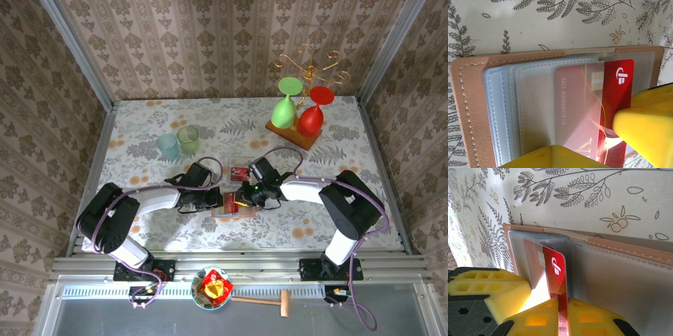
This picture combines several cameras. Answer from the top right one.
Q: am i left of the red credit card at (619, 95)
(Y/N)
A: Y
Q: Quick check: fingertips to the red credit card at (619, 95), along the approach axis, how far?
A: about 2.6 cm
